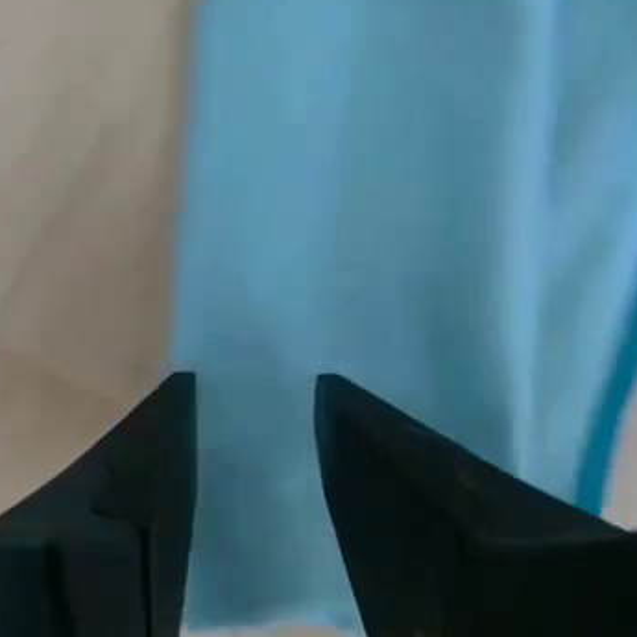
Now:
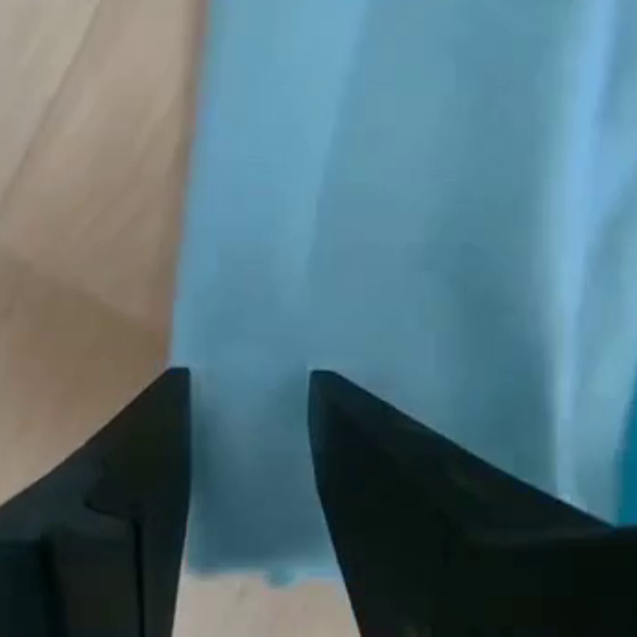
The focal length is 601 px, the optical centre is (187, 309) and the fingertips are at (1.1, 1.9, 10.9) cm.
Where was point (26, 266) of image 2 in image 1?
[21, 361]
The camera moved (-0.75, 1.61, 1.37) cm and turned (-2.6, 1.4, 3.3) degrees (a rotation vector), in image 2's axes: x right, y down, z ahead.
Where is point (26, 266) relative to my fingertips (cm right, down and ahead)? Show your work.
Match in image 1: (21, 361)
Lens distortion: small
Corrected for the turn = (21, 361) rotated by (2.6, -1.4, -3.3) degrees = (8, 344)
Parallax in y = 344 - 266 = 78 px
Pixels from centre = 344 - 309 = 35 px
Depth = (focal length · move down - pixels from centre · move ahead) / parallax = (601 · 1.61 - 35 · 1.37) / 78 = (967.61 - 47.95) / 78 = 919.66 / 78 = 11.8 cm
Right of the camera = (x - centre x) · depth / focal length = (26 - 187) · 11.8 / 601 = -3.2 cm
Down from the camera = (y - centre y) · depth / focal length = (266 - 309) · 11.8 / 601 = -0.8 cm
Offset = (right, down, depth) - fingertips = (-3.2, -0.8, 11.8) - (1.1, 1.9, 10.9) = (-4.3, -2.7, 0.9) cm
Between the fingers? no
